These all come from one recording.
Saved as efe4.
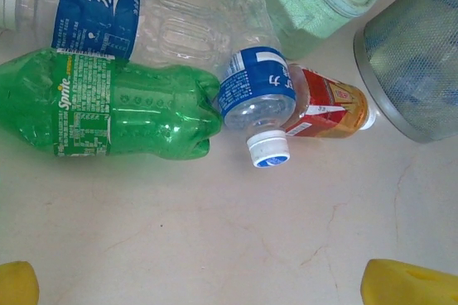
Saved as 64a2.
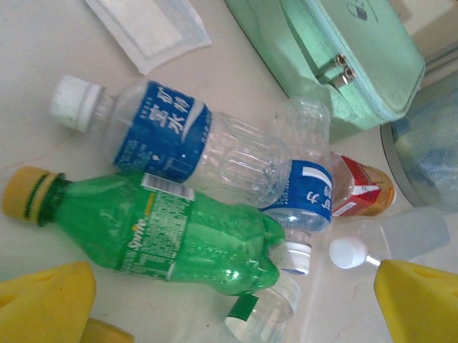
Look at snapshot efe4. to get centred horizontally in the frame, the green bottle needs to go right.
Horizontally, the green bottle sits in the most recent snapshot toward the left.
